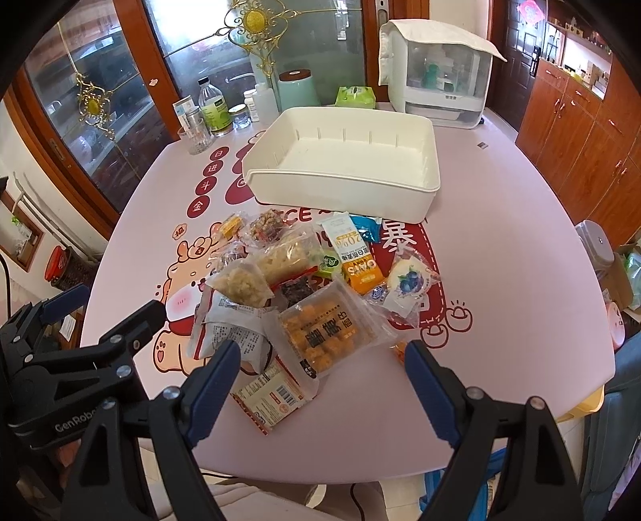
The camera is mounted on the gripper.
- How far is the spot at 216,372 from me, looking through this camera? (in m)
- 0.089 m
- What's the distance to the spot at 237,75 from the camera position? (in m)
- 0.527 m
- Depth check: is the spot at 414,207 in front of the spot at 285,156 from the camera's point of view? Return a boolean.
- True
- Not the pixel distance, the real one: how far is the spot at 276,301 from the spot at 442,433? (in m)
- 0.272 m
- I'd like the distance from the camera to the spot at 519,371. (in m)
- 0.242 m
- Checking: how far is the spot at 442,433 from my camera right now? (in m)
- 0.067 m
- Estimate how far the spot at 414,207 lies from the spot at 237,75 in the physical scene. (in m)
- 0.671 m
